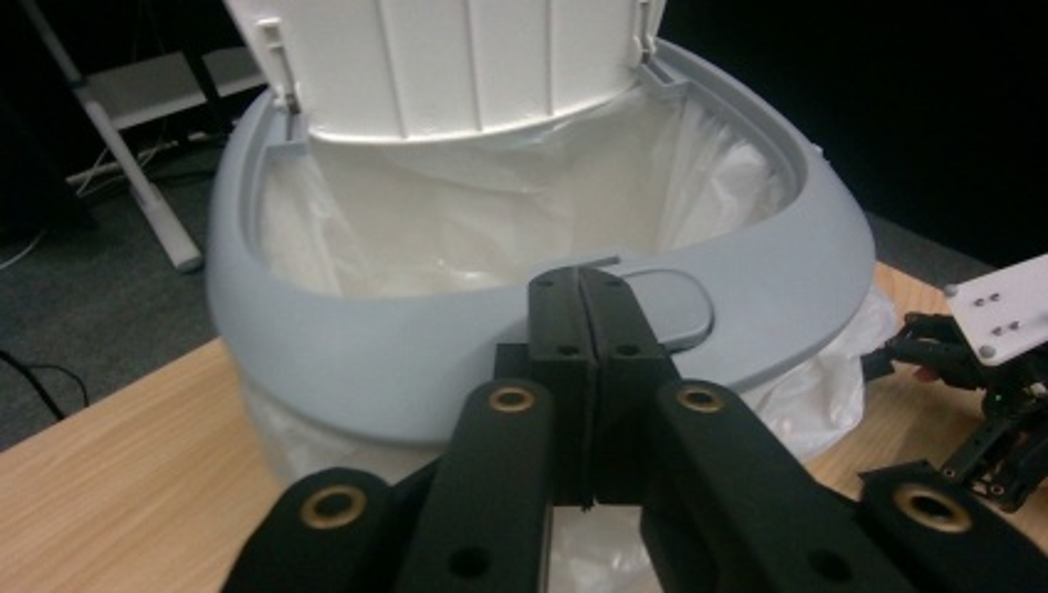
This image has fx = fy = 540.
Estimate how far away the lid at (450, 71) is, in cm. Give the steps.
Physical size ≈ 15.3 cm
Edges: (263, 71), (636, 71)
Apparent size = 636 − 263 = 373 px
Distance = focal length × physical size / apparent size = 540 × 15.3 / 373 = 22.2 cm
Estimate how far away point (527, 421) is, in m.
0.069
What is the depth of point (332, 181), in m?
0.226
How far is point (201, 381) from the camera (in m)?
0.415
